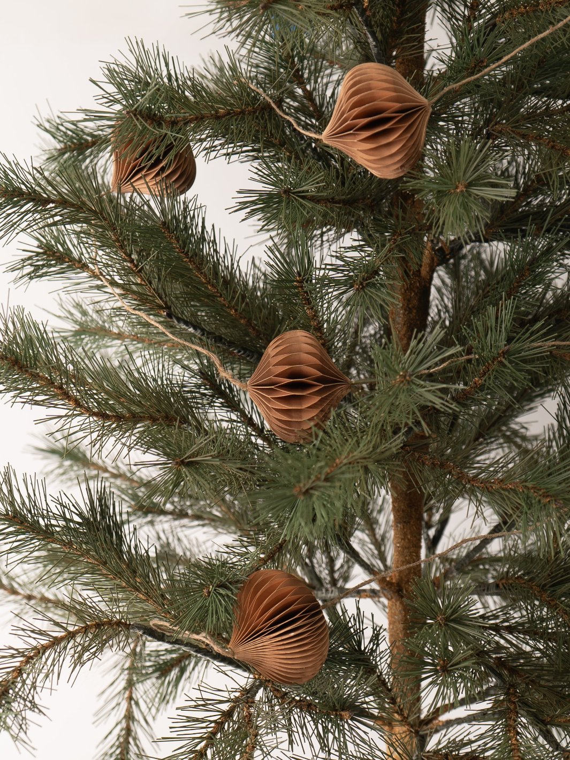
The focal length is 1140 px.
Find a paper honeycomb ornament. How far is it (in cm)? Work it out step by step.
Position in the image: (379, 121)
Edge pixels: (361, 63), (397, 175)
Size in pixels = √((397 - 361)² + (175 - 63)²) = 118 px
Real size ≈ 7.5 cm
Depth = focal length · real size / size in pixels = 1140 · 7.5 / 118 = 72.5 cm
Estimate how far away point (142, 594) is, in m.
0.788
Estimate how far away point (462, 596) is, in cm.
76.9
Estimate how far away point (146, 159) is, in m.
0.824
